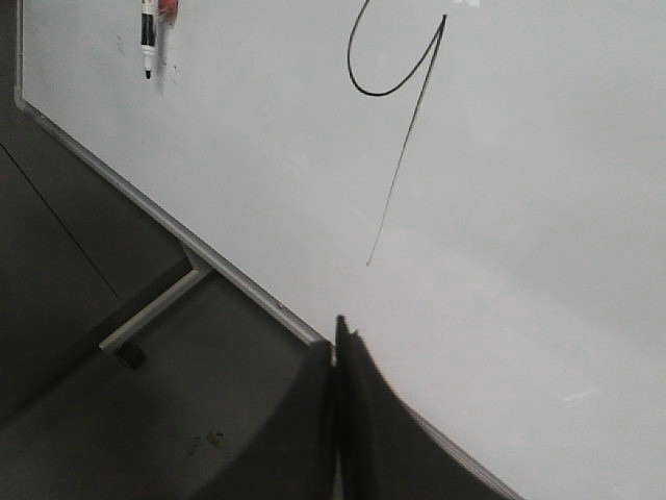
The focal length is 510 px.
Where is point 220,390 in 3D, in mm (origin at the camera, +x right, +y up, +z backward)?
(-256, -354, -1201)

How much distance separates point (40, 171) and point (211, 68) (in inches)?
21.89

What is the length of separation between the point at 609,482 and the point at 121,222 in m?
0.981

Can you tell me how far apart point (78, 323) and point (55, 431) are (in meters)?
0.255

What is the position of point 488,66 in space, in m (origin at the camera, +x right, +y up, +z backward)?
(0.098, 0.106, -0.318)

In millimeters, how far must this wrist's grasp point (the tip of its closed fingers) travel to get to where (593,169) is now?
236

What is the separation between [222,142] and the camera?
1.614ft

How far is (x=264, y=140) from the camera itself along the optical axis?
1.492ft

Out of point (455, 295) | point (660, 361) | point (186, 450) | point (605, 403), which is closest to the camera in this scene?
point (660, 361)

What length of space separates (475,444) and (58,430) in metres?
1.109

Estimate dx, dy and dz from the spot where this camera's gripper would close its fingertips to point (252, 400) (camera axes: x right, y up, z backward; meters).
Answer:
(-0.180, -0.339, -1.059)

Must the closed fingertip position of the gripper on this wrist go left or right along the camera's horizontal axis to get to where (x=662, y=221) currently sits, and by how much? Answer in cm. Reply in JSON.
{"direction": "right", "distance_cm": 17.2}

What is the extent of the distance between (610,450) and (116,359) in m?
1.178

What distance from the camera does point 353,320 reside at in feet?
1.415

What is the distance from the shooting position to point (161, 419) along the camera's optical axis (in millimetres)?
1169

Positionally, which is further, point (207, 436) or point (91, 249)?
point (207, 436)

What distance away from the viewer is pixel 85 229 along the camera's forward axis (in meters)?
1.014

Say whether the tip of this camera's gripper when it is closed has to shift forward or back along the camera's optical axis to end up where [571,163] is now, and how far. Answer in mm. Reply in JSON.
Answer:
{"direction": "forward", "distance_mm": 180}

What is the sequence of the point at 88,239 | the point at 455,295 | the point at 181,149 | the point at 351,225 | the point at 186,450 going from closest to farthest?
the point at 455,295 < the point at 351,225 < the point at 181,149 < the point at 88,239 < the point at 186,450

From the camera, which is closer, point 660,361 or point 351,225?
point 660,361

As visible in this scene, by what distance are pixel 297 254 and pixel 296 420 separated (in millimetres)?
380

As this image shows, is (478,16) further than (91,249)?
No

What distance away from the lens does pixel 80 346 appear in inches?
47.45

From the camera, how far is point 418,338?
39.2cm

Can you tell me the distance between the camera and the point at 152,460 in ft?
3.645

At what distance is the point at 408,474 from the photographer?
6.5cm

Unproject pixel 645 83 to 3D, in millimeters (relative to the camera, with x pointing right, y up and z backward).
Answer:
(163, 79, -266)
